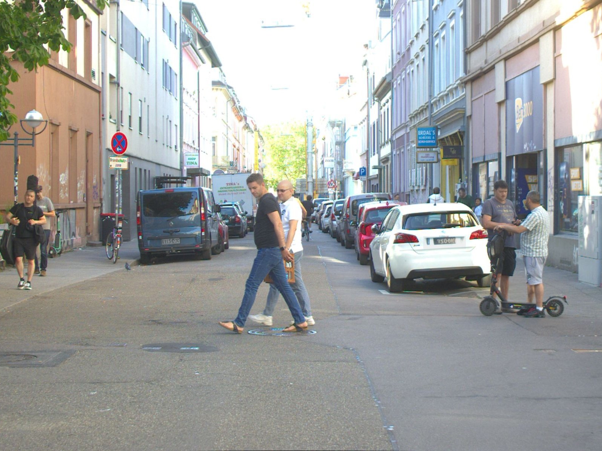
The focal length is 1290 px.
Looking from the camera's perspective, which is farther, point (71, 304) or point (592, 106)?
point (592, 106)

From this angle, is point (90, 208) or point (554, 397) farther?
point (90, 208)

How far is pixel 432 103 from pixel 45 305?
38.2 meters

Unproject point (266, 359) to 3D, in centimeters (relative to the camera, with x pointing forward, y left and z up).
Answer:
(1220, 32, -127)

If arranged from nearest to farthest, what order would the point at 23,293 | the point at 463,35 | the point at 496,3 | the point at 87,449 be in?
the point at 87,449
the point at 23,293
the point at 496,3
the point at 463,35

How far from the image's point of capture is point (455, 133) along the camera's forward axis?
44.3 metres

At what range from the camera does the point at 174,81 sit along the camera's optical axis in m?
64.7

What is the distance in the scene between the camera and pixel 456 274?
2164 centimetres

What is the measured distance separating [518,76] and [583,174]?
7284 millimetres

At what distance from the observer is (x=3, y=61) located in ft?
67.6

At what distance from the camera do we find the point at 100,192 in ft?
134

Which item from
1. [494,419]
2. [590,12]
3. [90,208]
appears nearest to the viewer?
[494,419]

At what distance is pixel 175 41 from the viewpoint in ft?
213

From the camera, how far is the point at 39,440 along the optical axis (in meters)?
8.27

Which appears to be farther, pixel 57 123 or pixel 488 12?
pixel 488 12

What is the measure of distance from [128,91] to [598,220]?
2819 centimetres

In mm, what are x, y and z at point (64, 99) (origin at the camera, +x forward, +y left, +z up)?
(34368, 6299, 3356)

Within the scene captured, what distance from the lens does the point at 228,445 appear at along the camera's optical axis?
26.3 feet

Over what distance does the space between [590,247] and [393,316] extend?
6408 millimetres

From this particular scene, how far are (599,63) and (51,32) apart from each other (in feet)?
32.7

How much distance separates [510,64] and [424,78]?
2630 centimetres

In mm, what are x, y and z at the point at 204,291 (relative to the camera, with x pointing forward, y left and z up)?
(21157, 1590, -1083)

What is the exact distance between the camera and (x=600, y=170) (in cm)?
2396
